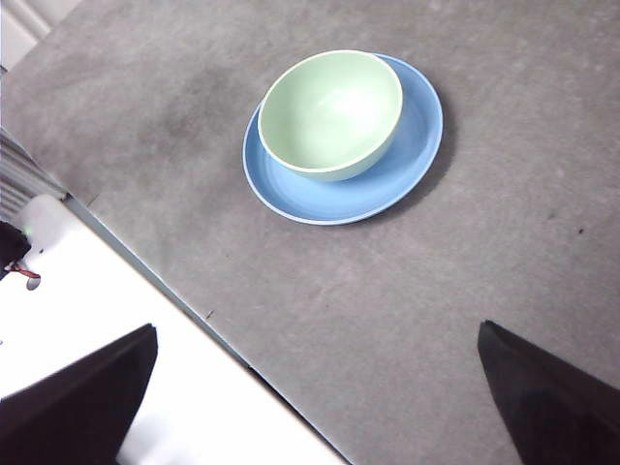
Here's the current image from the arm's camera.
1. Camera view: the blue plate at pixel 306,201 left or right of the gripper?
Hmm, left.
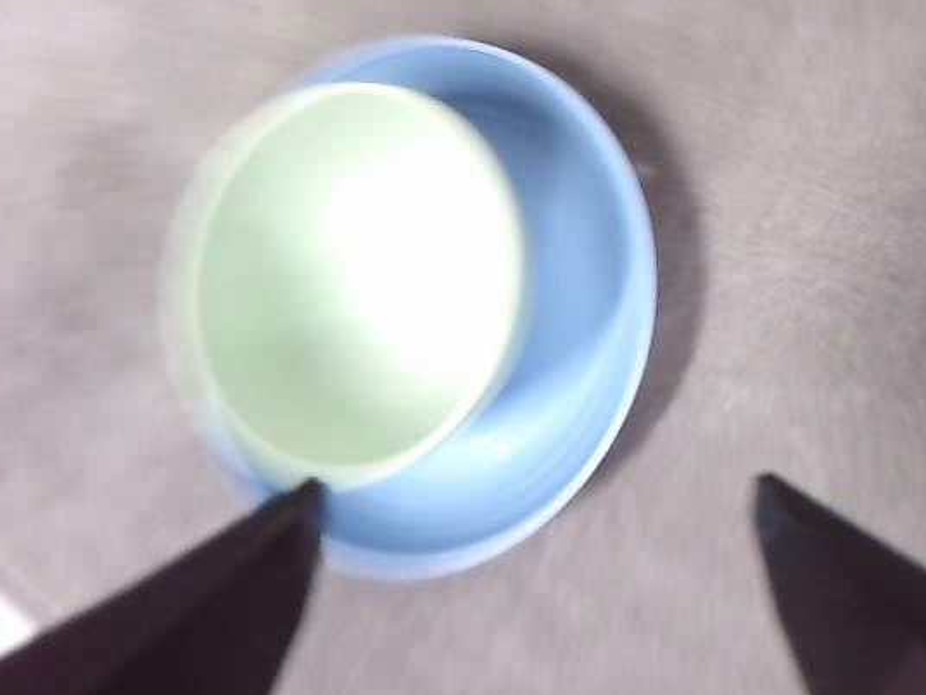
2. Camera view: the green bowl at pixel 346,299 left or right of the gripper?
Hmm, left.
